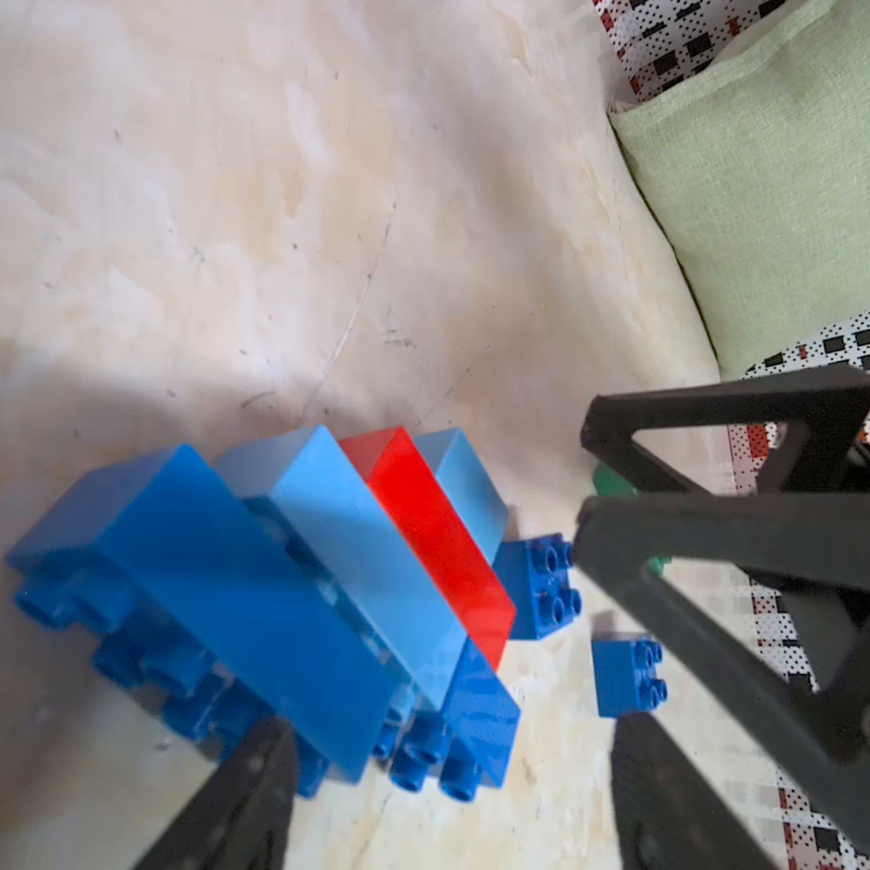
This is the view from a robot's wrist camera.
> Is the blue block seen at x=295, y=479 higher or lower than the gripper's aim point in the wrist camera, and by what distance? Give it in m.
up 0.030 metres
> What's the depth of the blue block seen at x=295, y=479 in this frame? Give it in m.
0.106 metres
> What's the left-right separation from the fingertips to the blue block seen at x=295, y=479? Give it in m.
left 0.028 metres
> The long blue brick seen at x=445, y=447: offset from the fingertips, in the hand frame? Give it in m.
left 0.001 metres, up 0.012 metres, forward 0.070 metres
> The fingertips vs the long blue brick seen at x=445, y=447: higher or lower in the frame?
lower
